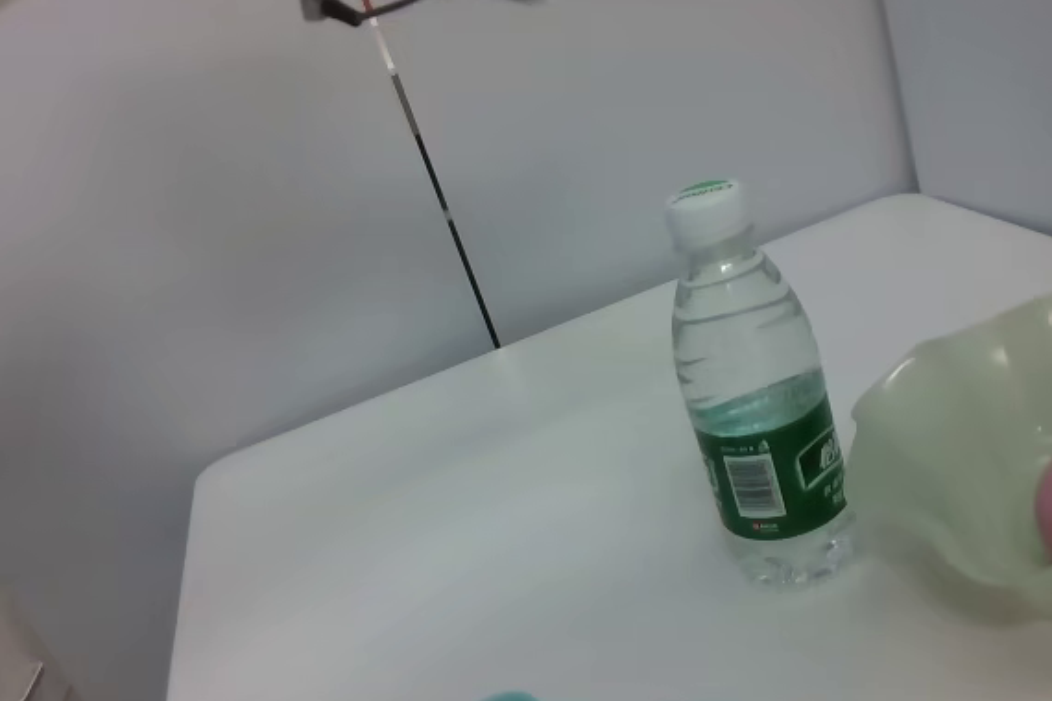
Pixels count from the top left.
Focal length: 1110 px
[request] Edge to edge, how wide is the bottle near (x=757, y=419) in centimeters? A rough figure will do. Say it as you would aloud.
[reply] Six centimetres
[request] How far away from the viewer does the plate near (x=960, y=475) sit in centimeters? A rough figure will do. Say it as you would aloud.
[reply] Fifty-one centimetres
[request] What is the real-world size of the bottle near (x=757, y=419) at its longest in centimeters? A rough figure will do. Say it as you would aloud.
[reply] Eighteen centimetres
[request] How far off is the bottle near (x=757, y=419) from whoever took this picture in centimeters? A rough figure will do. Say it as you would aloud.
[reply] Forty-six centimetres
